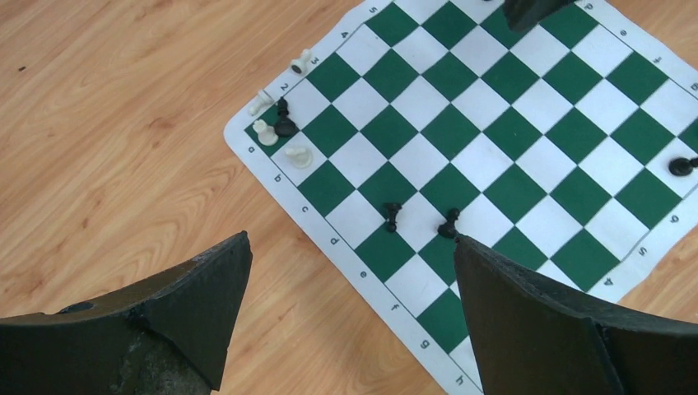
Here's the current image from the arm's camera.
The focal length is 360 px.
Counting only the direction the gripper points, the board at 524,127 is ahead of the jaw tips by 15.8 cm.
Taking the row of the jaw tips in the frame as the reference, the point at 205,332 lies below it.
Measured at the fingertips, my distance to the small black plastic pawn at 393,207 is 14.9 cm.
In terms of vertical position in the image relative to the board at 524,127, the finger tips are further down.
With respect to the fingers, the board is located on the right.
